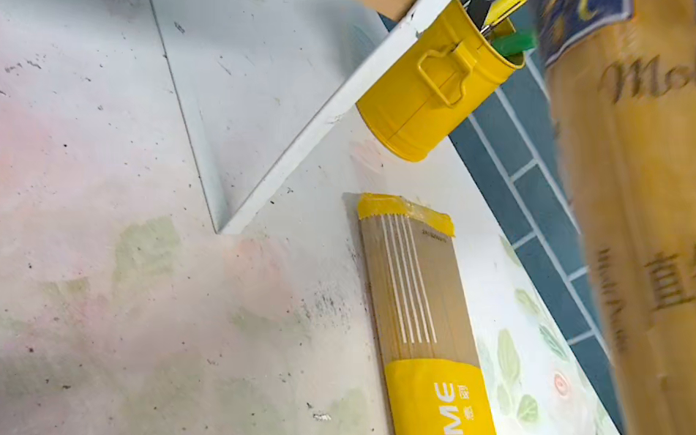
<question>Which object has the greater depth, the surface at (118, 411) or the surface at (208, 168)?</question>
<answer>the surface at (208, 168)</answer>
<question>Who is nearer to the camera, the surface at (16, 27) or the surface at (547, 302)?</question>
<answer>the surface at (16, 27)</answer>
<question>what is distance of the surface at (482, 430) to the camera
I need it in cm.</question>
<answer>30.3cm</answer>
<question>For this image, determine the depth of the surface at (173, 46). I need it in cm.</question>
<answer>35.1cm</answer>
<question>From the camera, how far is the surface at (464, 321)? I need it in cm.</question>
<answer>35.9cm</answer>
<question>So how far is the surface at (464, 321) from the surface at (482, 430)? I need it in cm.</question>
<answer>8.0cm</answer>
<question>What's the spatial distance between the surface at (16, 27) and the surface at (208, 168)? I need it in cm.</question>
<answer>11.1cm</answer>
